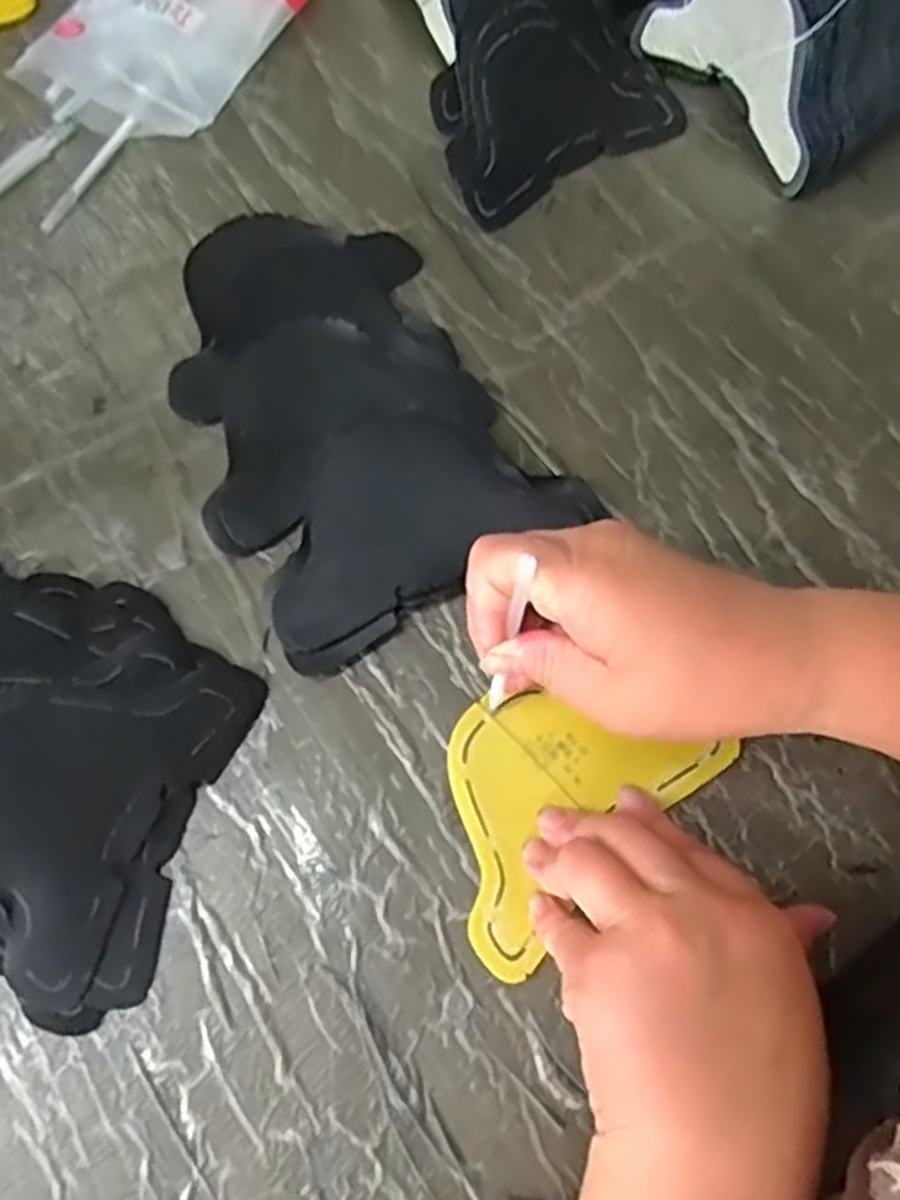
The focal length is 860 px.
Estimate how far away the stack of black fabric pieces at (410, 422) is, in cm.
41.0
